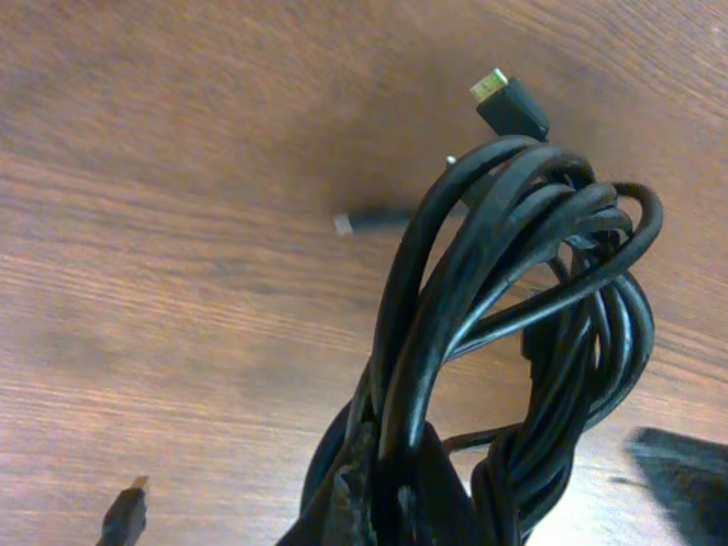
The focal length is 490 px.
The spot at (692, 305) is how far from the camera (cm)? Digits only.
31.6
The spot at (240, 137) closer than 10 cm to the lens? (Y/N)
N
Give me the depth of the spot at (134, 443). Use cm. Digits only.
22.5
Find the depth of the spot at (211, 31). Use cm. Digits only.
21.9
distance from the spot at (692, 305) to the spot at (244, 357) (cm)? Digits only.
29.0
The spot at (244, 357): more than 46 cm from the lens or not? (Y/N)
N
